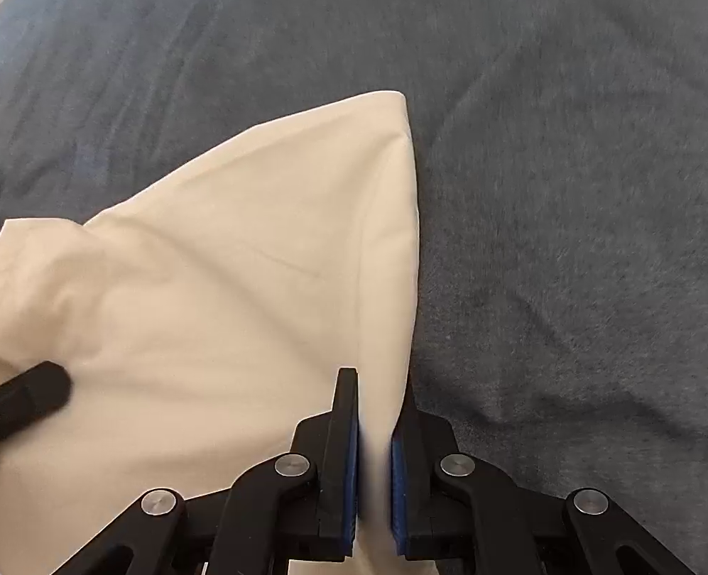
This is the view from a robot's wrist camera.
> Is distance camera to point [207, 89] smaller than 40 centimetres? Return a boolean.
true
> Is distance camera to point [638, 270] smaller than 30 centimetres? Return a boolean.
true
> Is distance camera to point [126, 165] smaller than 10 centimetres? Return a boolean.
false
> Is distance camera to point [638, 248] smaller than 26 centimetres? Return a boolean.
true
